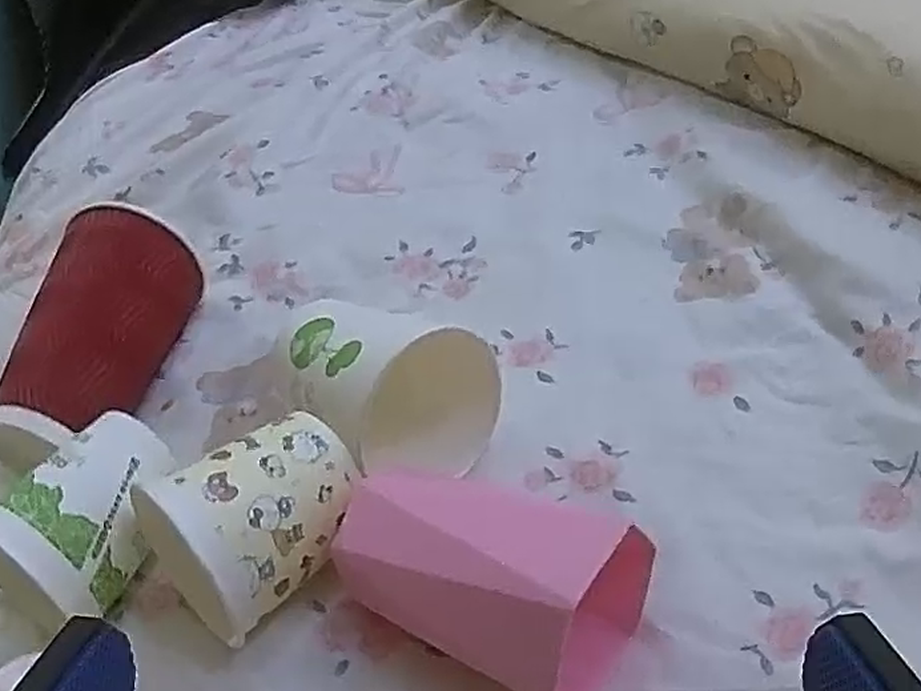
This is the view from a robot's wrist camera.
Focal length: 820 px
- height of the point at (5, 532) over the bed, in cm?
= 6.4
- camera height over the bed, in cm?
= 26.8
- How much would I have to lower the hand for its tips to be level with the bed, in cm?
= 15.0
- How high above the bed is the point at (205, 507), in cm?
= 6.3
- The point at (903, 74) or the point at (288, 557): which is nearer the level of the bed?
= point at (288, 557)
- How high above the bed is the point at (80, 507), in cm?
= 5.2
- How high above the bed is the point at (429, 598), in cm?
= 3.9
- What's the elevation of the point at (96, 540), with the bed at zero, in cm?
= 4.3
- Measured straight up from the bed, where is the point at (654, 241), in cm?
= 0.0
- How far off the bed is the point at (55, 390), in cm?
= 4.6
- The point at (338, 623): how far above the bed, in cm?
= 0.0
